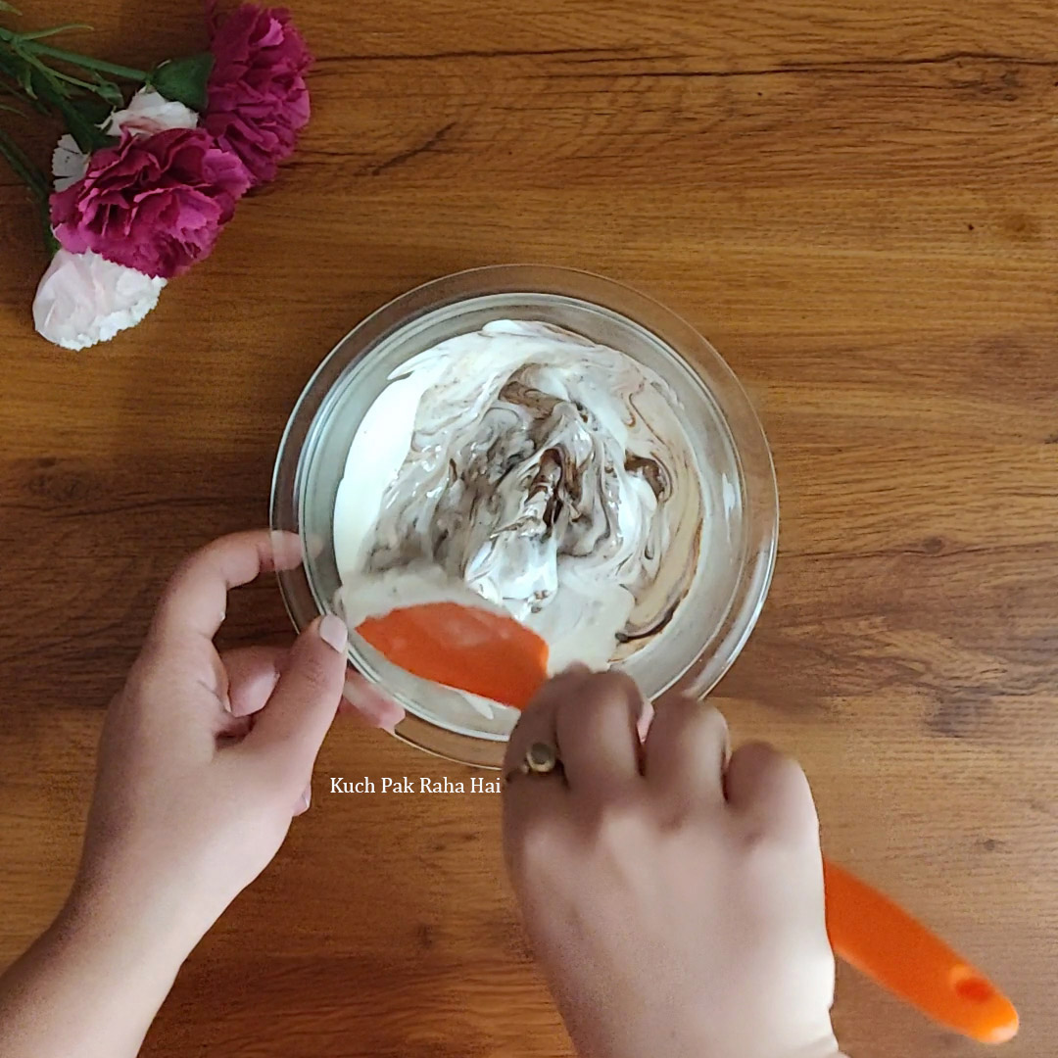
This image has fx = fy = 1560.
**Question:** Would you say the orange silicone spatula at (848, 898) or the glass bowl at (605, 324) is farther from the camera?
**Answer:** It would be the glass bowl.

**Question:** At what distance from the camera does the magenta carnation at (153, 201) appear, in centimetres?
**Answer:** The depth is 54.1 cm.

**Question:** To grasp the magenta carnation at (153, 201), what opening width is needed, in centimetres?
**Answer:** My estimate is 7.0 cm.

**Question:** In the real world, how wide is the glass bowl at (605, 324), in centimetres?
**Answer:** That'd be about 18.8 cm.

